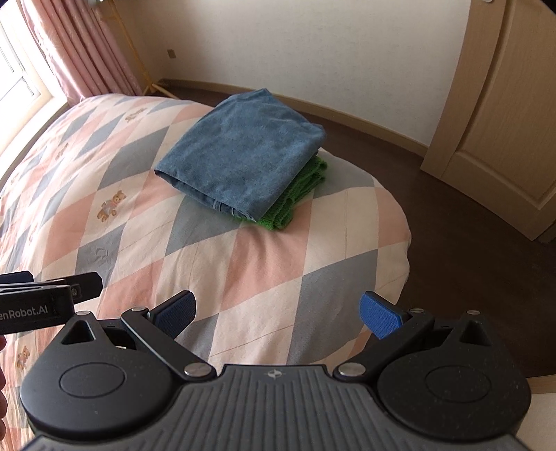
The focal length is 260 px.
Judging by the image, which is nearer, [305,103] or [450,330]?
[450,330]

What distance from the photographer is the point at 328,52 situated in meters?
1.08

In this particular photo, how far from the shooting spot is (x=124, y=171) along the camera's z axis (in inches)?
20.48

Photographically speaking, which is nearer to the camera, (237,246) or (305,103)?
(237,246)

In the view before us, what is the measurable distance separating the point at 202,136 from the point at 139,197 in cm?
20.0

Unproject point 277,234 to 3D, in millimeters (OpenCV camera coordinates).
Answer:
(-4, -6, 423)

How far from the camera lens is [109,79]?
1317 millimetres

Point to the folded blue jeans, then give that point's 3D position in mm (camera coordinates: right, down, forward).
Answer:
(243, 153), at (-60, -141, 411)

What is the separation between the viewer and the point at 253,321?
0.35m

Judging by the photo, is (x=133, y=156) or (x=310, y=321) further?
(x=133, y=156)

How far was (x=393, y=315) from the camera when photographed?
3.68 inches

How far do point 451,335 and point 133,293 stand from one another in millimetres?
466

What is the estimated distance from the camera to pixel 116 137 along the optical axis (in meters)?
0.60

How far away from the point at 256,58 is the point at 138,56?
99.6 cm

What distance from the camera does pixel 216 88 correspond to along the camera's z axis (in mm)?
1719

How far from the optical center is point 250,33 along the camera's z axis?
1156 millimetres

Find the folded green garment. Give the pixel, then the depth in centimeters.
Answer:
(299, 194), 44.3 centimeters

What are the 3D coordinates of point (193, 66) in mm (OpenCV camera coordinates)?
(-671, -1327, 1602)

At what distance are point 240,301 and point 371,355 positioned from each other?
1.072ft
